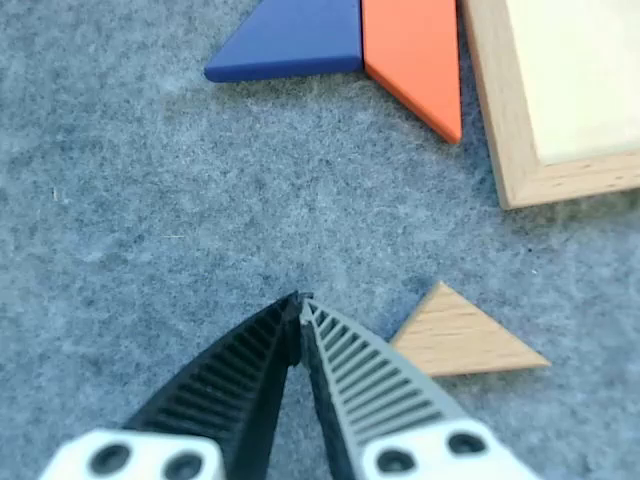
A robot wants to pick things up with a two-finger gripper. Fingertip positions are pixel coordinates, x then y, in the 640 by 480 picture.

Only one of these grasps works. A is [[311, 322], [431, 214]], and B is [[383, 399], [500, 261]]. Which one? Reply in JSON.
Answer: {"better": "B", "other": "misses"}

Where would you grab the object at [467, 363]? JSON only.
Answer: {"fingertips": [[398, 415], [511, 263]]}

